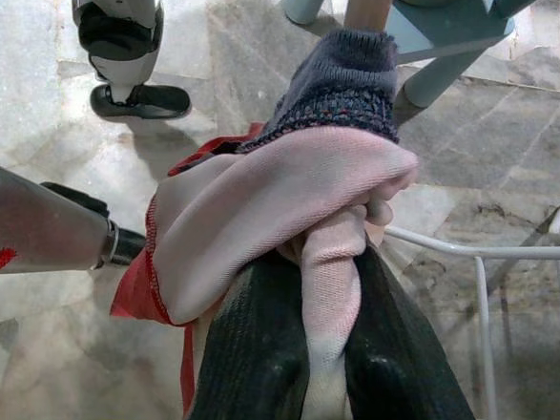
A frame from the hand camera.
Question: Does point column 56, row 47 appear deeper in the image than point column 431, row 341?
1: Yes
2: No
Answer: 1

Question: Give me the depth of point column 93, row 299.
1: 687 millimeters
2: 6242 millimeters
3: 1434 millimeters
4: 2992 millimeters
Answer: 1

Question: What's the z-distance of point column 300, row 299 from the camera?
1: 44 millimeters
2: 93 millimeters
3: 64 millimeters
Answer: 3

